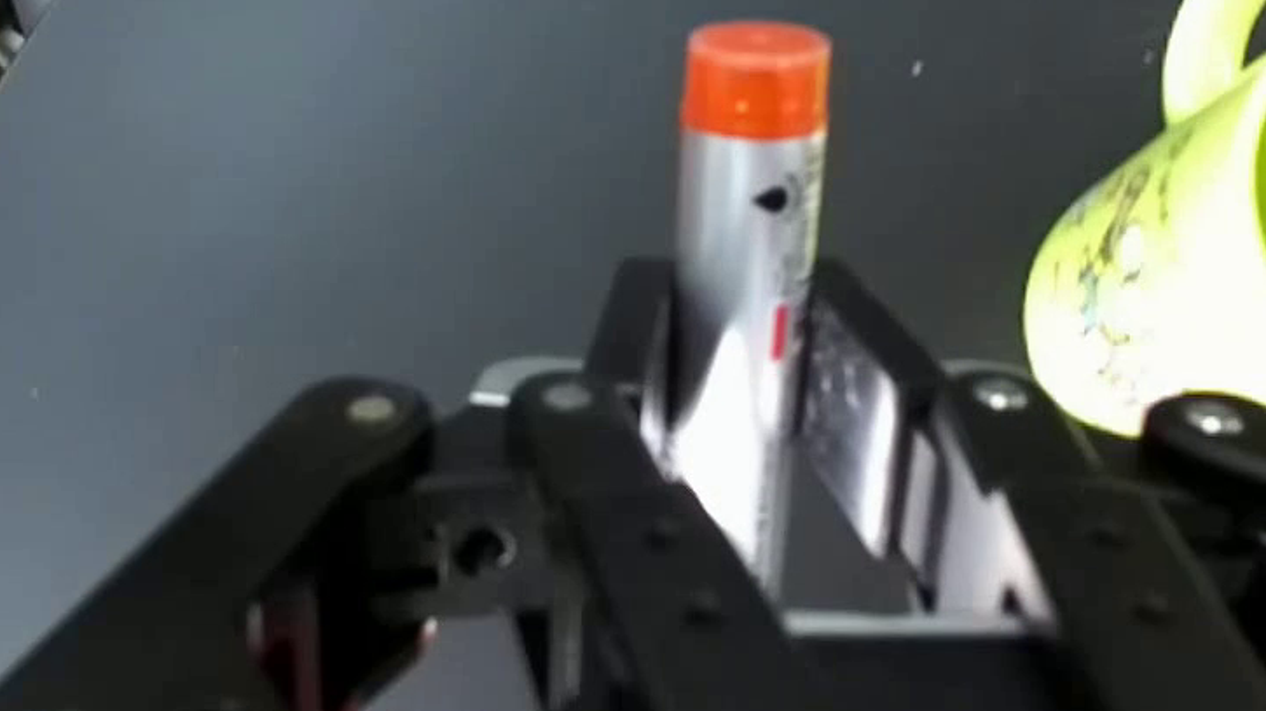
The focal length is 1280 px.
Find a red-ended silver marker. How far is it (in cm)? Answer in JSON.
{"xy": [748, 297], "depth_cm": 15.2}
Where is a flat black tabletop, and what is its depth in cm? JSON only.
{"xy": [255, 175], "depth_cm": 31.8}
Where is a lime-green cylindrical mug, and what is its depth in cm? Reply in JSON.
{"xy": [1233, 261], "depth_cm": 20.3}
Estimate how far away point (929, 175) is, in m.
0.317
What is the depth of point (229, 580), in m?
0.098
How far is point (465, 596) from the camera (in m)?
0.122
